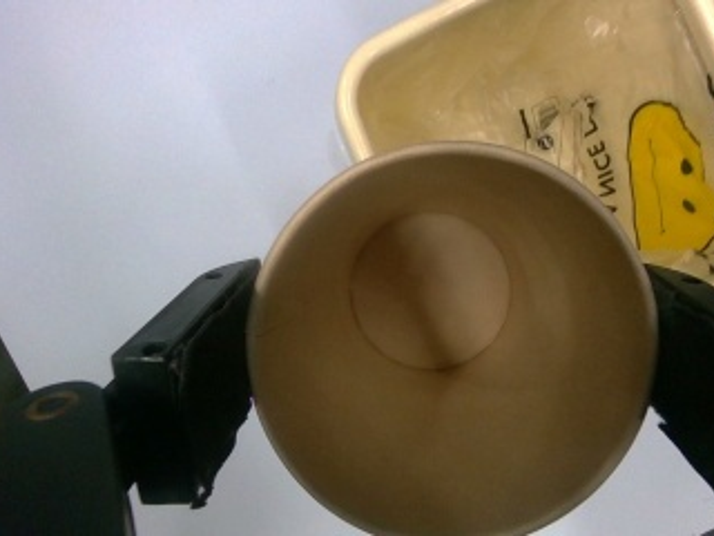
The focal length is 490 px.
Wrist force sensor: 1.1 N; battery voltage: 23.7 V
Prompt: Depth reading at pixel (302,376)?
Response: About 9.8 cm.

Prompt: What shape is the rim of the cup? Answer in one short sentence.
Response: The rim of the cup is round.

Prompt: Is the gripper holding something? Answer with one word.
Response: Yes

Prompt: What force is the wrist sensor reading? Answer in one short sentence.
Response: The wrist force sensor reads 1.1 N.

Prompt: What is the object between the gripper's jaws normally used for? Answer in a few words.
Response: Holding drinks

